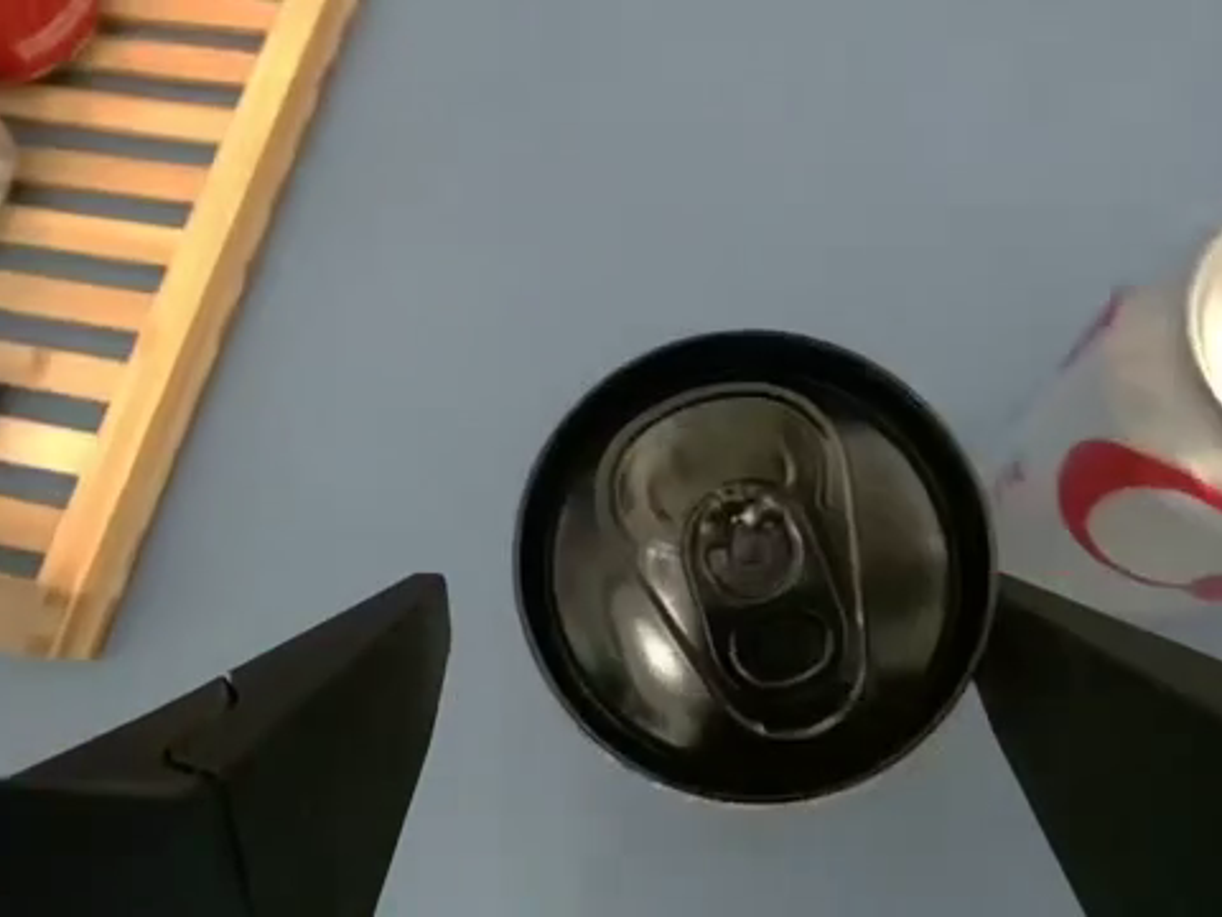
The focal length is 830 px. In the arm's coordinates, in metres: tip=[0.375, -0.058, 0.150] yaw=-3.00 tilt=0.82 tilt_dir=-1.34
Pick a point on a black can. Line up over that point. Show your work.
Black can: pixel (754, 566)
Going straight down, the gripper lands at: (705, 607)
Error right in the picture: about 0.006 m
Error up in the picture: about 0.001 m
Picture right, in the arm's axes = (cos(yaw), sin(yaw)) = (cos(-3.00), sin(-3.00)) = (-0.990, -0.141)
Picture up, in the arm's axes = (-sin(yaw), cos(yaw)) = (0.141, -0.990)
Move = error right * picture right + error up * picture up = 0.006 * (-0.990, -0.141) + 0.001 * (0.141, -0.990) = (-0.006, -0.002) m
Target = tip + move = (0.375, -0.058) + (-0.006, -0.002) = (0.369, -0.060) m
Distance to move = sqrt((-0.006)^2 + (-0.002)^2) = 0.006 m
Already lined up (within 0.02 m)? 0.006 < 0.02, so yes
